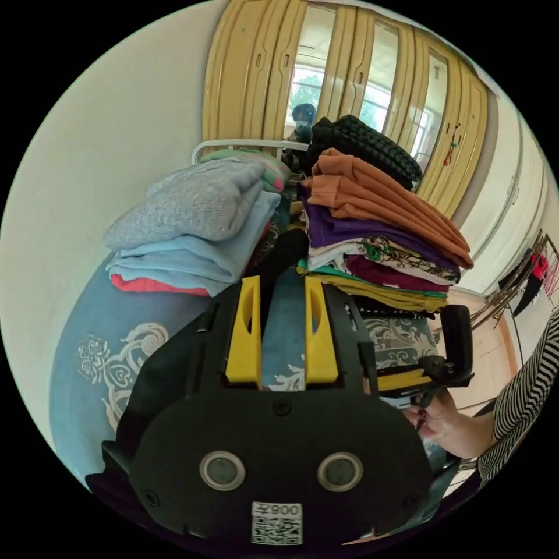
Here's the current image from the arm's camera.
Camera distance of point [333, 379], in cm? 6.1 cm.
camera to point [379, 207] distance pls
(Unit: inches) 7.0 in.
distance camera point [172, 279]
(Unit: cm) 18.3 cm.
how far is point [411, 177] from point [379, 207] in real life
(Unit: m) 0.372 m.
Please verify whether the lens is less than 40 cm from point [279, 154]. No.
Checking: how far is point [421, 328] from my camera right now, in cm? 25.9 cm.
